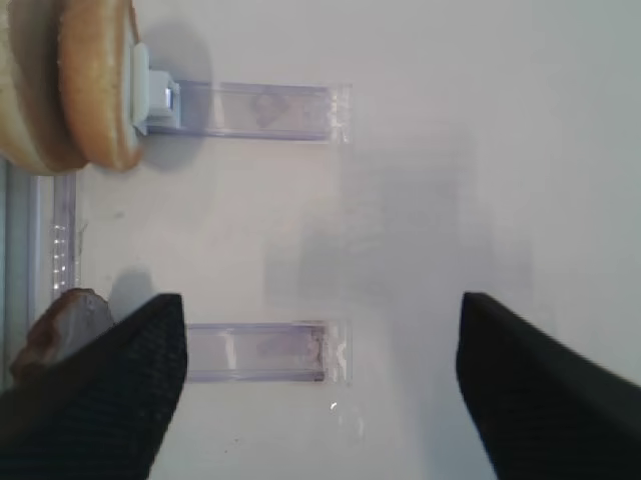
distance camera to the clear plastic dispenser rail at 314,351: 30.5 cm
